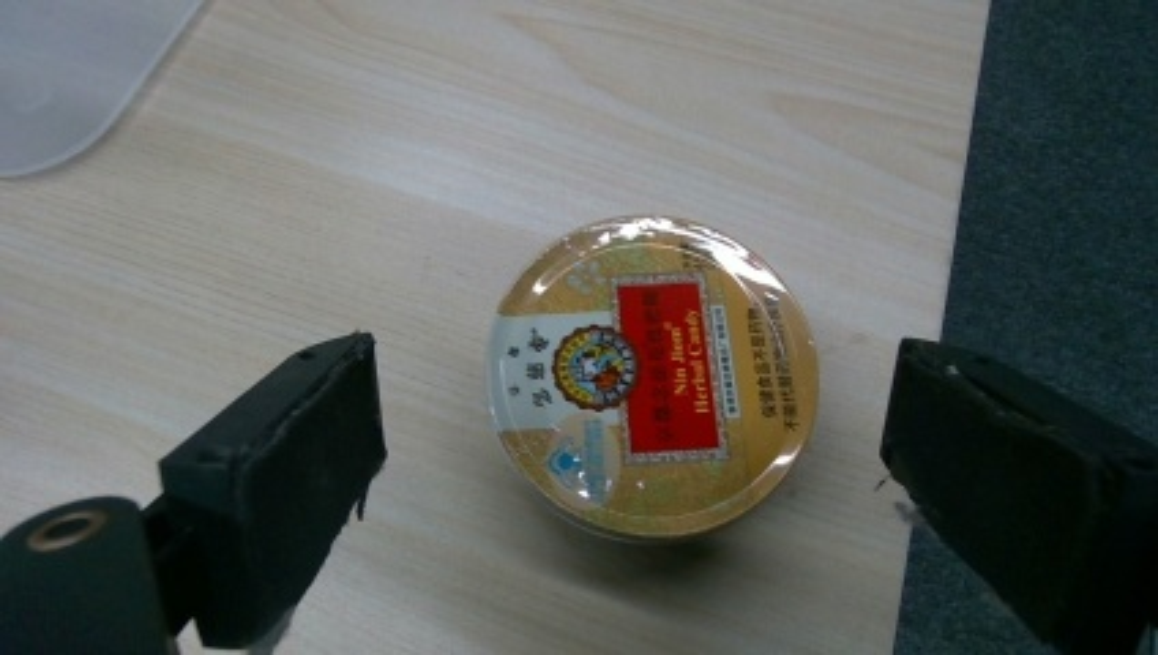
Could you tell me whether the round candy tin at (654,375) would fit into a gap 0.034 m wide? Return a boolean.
false
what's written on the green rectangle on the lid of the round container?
the rectangle is red, and it says nin jiom herbal candy
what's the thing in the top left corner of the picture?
it's part of a translucent, whitish plastic item with a rounded corner.
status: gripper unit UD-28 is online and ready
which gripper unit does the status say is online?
the status says gripper unit UD-28 is online.
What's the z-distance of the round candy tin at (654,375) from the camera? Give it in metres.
0.123
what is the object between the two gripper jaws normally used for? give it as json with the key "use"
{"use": "holding herbal candy"}
